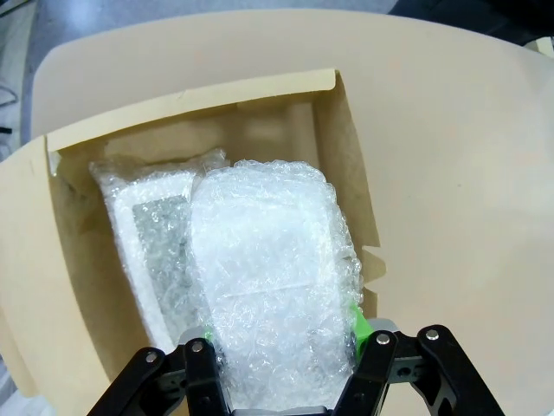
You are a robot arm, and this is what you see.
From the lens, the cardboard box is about 0.174 meters away.
